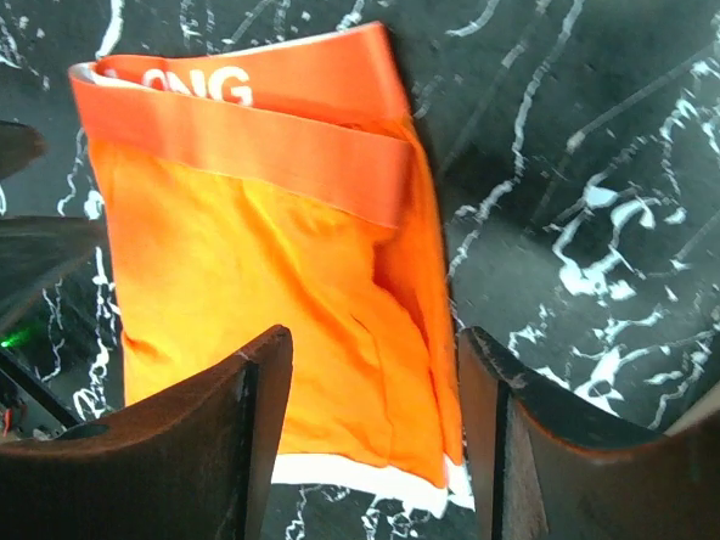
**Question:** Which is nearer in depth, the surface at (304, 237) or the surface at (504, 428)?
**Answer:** surface at (504, 428)

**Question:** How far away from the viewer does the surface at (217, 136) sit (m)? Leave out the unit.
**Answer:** 0.225

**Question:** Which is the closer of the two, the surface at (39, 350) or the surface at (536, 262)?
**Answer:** surface at (536, 262)

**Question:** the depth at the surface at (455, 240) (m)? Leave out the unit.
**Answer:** 0.199

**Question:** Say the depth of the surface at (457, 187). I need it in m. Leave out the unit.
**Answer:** 0.190

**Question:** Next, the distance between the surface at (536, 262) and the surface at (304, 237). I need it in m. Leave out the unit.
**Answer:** 0.095

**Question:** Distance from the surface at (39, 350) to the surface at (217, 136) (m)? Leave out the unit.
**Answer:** 0.264

